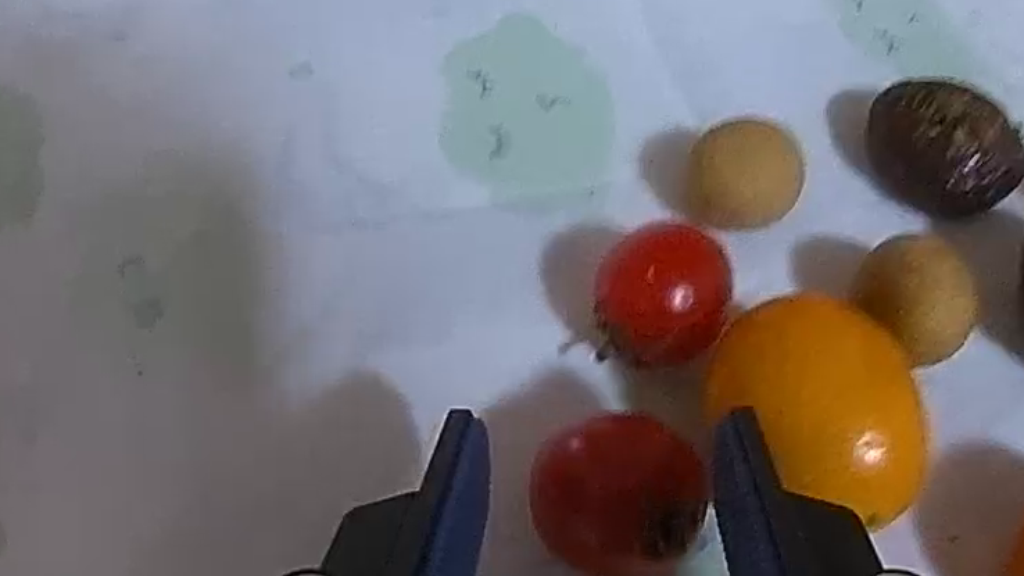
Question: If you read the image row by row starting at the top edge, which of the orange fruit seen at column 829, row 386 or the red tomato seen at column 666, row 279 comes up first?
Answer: the red tomato

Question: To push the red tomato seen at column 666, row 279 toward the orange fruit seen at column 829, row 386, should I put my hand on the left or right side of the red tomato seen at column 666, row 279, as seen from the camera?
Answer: left

